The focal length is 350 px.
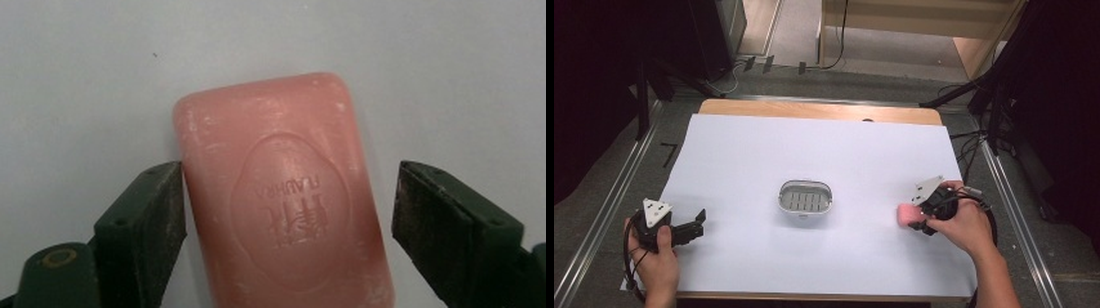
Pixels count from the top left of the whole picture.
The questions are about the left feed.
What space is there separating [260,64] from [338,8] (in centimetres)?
3.6

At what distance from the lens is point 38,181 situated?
110 mm

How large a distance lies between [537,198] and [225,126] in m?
0.12

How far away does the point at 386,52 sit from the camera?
5.24 inches

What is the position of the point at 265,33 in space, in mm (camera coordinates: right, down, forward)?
(-3, -43, 127)

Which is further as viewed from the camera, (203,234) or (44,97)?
(44,97)

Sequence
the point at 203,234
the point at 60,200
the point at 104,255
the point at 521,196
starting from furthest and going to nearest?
the point at 521,196 > the point at 60,200 > the point at 203,234 > the point at 104,255

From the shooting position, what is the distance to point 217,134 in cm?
9.2

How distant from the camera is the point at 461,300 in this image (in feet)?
0.23

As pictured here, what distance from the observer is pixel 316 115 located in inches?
3.78

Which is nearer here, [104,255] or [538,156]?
[104,255]

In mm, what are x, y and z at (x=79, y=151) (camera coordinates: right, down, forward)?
(-63, -1, 113)

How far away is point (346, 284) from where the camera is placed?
0.09m

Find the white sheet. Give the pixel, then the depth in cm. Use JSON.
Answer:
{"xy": [43, 73], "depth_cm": 11.4}

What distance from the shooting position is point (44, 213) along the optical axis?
0.359 feet

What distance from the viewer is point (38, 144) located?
11.1cm

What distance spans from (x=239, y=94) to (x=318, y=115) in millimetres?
22

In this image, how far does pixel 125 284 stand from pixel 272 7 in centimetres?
10.5
